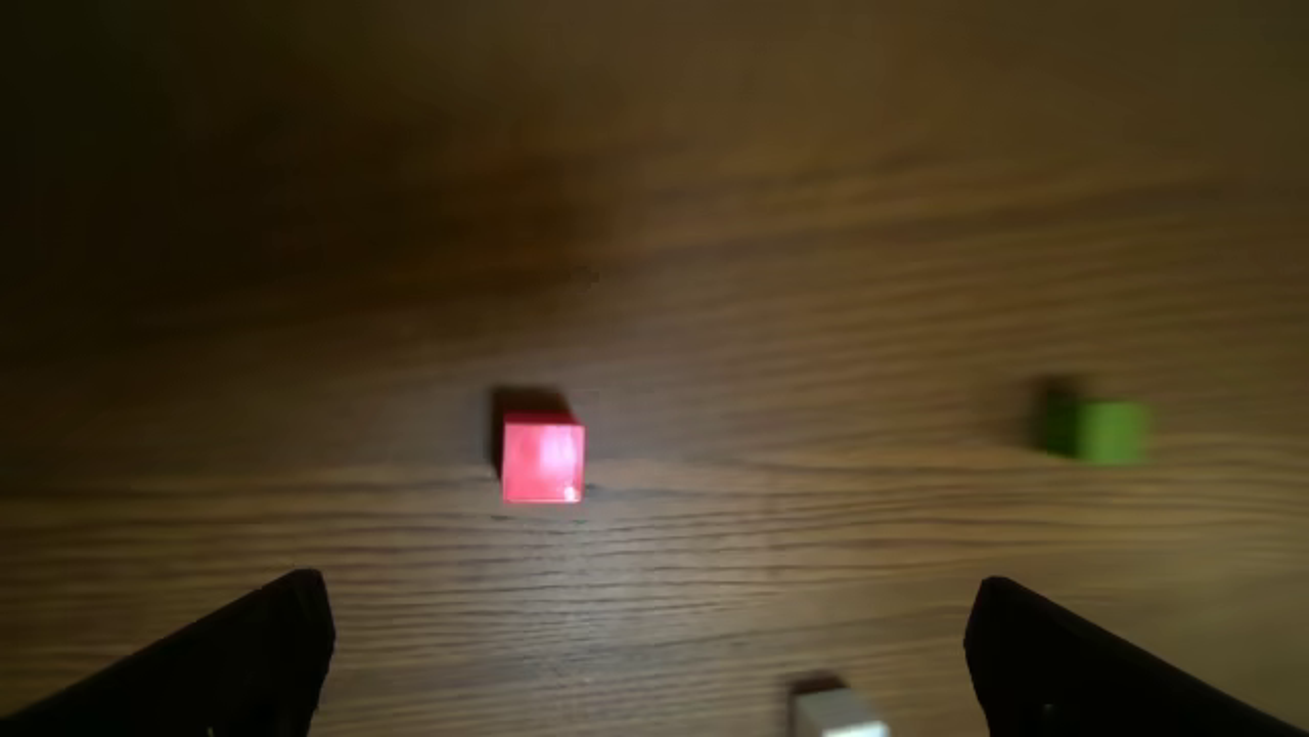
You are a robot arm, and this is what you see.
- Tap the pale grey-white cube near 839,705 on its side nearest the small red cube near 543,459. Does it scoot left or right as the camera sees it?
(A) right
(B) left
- A
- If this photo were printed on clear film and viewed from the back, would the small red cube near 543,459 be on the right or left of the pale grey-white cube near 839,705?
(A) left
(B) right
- B
